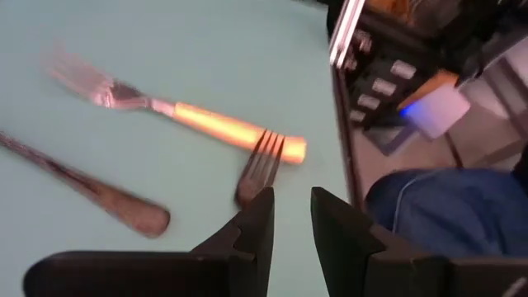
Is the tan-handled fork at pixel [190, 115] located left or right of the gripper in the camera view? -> left
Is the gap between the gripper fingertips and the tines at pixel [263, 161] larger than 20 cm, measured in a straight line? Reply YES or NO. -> NO
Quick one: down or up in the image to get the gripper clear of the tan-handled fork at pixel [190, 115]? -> down
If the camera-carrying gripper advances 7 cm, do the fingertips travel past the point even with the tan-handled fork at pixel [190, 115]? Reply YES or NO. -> NO
